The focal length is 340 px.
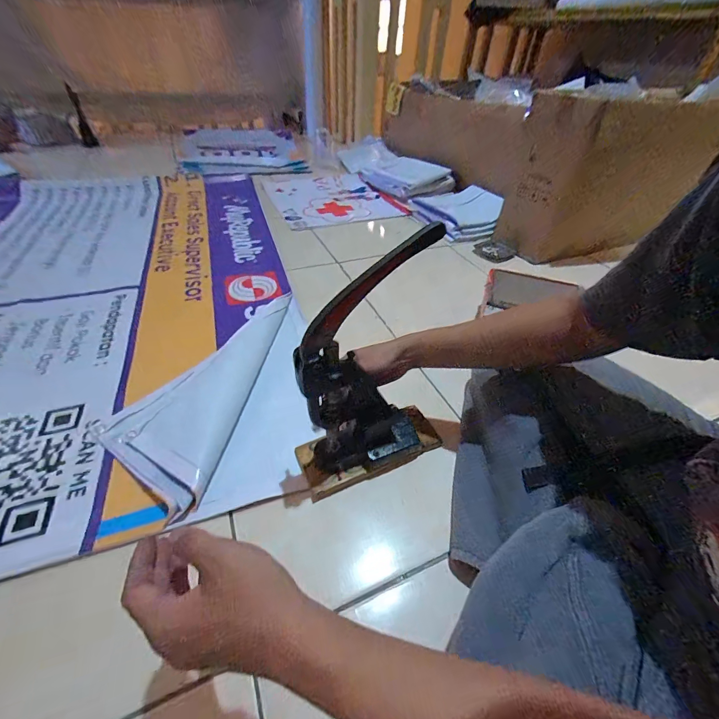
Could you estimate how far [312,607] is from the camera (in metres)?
0.205

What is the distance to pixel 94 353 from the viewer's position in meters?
0.695

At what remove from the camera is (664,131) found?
36.96 inches

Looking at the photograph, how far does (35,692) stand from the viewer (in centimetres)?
33.9

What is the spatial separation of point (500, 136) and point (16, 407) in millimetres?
1969

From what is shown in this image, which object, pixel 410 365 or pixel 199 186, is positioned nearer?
pixel 410 365

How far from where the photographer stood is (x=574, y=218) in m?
1.099

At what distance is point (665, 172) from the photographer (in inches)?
39.41

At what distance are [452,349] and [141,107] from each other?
8.691 ft

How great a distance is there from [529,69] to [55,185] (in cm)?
255.1

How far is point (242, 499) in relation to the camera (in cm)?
48.9

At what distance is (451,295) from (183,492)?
3.290ft

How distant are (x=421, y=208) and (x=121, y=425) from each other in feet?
4.158

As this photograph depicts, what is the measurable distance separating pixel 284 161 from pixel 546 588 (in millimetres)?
2006

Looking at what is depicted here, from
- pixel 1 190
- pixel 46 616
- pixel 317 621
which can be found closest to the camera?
pixel 317 621

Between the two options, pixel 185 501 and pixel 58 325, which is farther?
pixel 58 325

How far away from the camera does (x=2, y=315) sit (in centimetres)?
77.4

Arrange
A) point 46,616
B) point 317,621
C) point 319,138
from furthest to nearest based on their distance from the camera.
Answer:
point 319,138 > point 46,616 > point 317,621

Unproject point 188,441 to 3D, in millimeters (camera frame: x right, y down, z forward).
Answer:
(-273, 131, 542)

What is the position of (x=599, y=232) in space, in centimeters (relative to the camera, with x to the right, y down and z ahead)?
(77.3, -40.9, 109.1)

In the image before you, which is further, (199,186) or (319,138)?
(319,138)

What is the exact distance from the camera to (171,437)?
0.544 m

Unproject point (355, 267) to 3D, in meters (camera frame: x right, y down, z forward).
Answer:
(-0.013, -0.297, 1.088)
